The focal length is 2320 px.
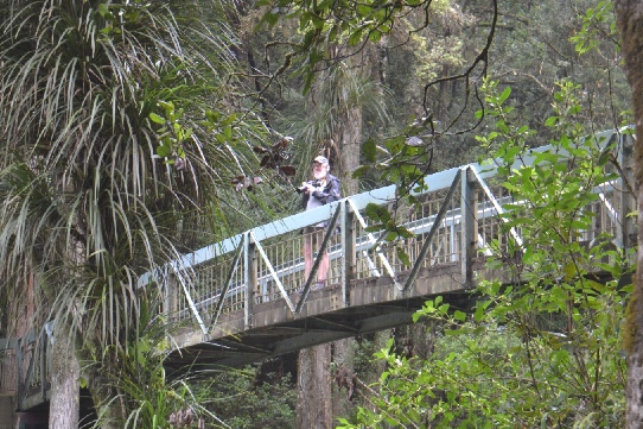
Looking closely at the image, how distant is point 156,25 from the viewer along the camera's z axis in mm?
12977

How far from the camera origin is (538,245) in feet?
31.4

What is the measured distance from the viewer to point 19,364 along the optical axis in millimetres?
29433

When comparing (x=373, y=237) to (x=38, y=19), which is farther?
(x=373, y=237)

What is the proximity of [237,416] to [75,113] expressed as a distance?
24329mm

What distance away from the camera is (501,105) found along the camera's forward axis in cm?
1025

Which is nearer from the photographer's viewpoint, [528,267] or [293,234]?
[528,267]

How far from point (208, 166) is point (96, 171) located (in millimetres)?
804

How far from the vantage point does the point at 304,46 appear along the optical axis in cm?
710

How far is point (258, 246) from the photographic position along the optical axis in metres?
19.5

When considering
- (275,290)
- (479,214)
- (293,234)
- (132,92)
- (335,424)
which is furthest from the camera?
(335,424)

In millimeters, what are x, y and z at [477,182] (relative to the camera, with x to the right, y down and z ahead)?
(1071, -220, 15919)

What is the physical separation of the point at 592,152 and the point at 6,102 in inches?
158

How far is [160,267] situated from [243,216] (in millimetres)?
814

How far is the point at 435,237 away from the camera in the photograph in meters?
17.4

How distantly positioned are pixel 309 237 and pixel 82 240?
6468 mm

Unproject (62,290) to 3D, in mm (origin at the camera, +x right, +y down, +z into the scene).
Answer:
(-1317, 386, 11775)

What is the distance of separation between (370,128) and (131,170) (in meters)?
29.9

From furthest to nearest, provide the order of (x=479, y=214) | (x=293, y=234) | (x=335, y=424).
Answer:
(x=335, y=424), (x=293, y=234), (x=479, y=214)

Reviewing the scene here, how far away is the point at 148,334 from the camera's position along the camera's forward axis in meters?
12.2

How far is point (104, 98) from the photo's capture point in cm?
1246

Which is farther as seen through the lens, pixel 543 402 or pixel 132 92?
pixel 132 92

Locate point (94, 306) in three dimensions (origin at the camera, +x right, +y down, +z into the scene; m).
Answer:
(-1.20, 0.48, 12.28)
